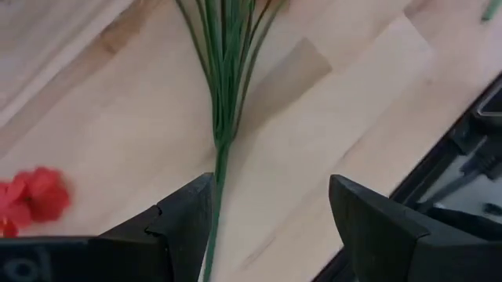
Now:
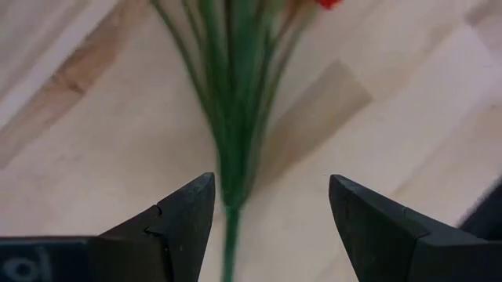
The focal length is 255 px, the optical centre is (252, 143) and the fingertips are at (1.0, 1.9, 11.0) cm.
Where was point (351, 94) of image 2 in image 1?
[316, 64]
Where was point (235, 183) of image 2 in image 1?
[224, 122]
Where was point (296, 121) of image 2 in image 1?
[274, 83]
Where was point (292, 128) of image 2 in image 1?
[271, 88]
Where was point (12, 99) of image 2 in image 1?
[63, 55]
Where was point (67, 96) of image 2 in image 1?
[102, 55]
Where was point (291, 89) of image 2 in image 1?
[270, 58]
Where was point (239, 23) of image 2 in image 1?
[231, 6]
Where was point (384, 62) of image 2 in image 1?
[341, 41]
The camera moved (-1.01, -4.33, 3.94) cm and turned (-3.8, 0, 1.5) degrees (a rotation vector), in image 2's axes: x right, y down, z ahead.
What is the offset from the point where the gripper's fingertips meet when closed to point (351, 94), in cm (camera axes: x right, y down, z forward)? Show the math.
Same point in image 1: (316, 64)
Lens distortion: small
Corrected for the turn = (316, 64) rotated by (3.8, 0, -1.5) degrees = (315, 43)
Disparity in y = 43 - 94 = -51 px
Pixels from centre = 43 - 143 = -100 px
Depth = (focal length * move down - pixels from centre * move ahead) / disparity = (255 * (-4.33) - (-100) * 3.94) / (-51) = (-1104.15 - (-394)) / (-51) = -710.15 / (-51) = 13.9 cm
Right of the camera = (x - centre x) * depth / focal length = (351 - 252) * 13.9 / 255 = 5.4 cm
Down from the camera = (y - centre y) * depth / focal length = (94 - 143) * 13.9 / 255 = -2.7 cm
Offset = (right, down, depth) - fingertips = (5.4, -2.7, 13.9) - (1.0, 1.9, 11.0) = (4.4, -4.6, 2.9) cm
Between the fingers? no
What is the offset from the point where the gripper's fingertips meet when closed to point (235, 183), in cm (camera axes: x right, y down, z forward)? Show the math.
Same point in image 1: (224, 122)
Lens distortion: small
Corrected for the turn = (224, 122) rotated by (3.8, 0, -1.5) degrees = (223, 106)
Disparity in y = 106 - 183 = -77 px
Pixels from centre = 106 - 143 = -37 px
Depth = (focal length * move down - pixels from centre * move ahead) / disparity = (255 * (-4.33) - (-37) * 3.94) / (-77) = (-1104.15 - (-145.78)) / (-77) = -958.37 / (-77) = 12.4 cm
Right of the camera = (x - centre x) * depth / focal length = (235 - 252) * 12.4 / 255 = -0.8 cm
Down from the camera = (y - centre y) * depth / focal length = (183 - 143) * 12.4 / 255 = 1.9 cm
Offset = (right, down, depth) - fingertips = (-0.8, 1.9, 12.4) - (1.0, 1.9, 11.0) = (-1.8, 0.0, 1.4) cm
Between the fingers? maybe
